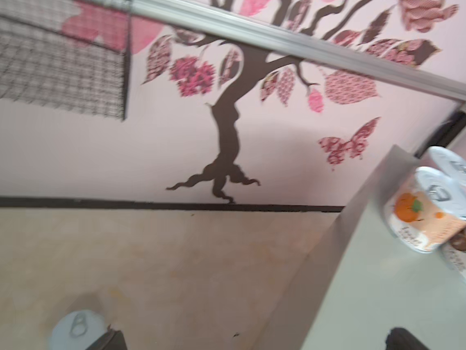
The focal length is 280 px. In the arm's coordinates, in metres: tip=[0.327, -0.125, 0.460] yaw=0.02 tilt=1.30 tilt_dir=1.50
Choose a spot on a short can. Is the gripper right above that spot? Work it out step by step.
Short can: at (73, 337)
Going straight down, the gripper lands: below the image
Error right in the image ≈ -0.151 m
Error up in the image ≈ 0.127 m
Image right, in the arm's axes = (cos(yaw), sin(yaw)) = (cos(0.02), sin(0.02)) = (1.000, 0.020)
Image up, in the arm's axes = (-sin(yaw), cos(yaw)) = (-0.020, 1.000)
Move = error right · image right + error up · image up = -0.151 · (1.000, 0.020) + 0.127 · (-0.020, 1.000) = (-0.154, 0.124) m
New position = tip + move = (0.327, -0.125) + (-0.154, 0.124) = (0.173, -0.001) m
Distance to move = √((-0.154)² + 0.124²) = 0.198 m
Lined up (within 0.02 m)? 0.198 ≥ 0.02, so no
